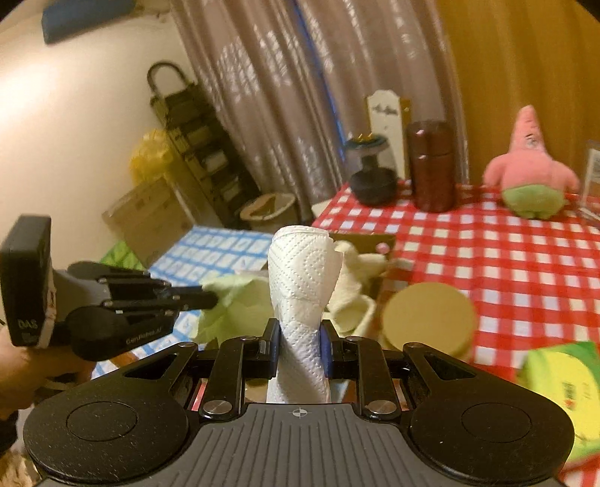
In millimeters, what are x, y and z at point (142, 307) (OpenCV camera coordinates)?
(-120, 37, 188)

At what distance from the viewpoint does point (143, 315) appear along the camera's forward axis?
7.15 inches

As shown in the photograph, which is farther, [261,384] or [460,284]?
[460,284]

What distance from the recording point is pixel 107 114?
4.532 ft

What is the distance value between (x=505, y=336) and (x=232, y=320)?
0.357 m

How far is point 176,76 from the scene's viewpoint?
1.769 m

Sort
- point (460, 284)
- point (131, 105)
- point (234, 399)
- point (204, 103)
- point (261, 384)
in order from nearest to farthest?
1. point (234, 399)
2. point (261, 384)
3. point (460, 284)
4. point (131, 105)
5. point (204, 103)

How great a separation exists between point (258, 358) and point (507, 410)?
0.255 feet

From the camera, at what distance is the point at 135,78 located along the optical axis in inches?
58.51

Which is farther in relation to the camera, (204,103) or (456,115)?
(204,103)

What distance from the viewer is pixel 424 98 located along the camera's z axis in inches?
46.85

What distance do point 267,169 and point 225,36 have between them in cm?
113.6

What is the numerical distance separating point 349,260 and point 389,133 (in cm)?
101.6

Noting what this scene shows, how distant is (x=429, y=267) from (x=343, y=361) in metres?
0.428

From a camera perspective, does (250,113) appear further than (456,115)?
Yes

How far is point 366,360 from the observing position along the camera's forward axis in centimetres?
7.9

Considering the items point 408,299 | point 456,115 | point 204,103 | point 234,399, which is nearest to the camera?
point 234,399

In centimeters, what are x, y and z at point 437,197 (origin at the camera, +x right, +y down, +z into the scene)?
(30.7, -13.7, 55.5)

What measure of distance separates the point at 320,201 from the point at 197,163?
3.270 ft

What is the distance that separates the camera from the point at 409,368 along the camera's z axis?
7.6 centimetres

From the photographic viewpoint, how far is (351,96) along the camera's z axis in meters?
1.415

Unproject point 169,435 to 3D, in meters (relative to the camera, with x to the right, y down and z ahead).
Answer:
(-0.026, 0.036, 0.044)

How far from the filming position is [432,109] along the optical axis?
47.12 inches
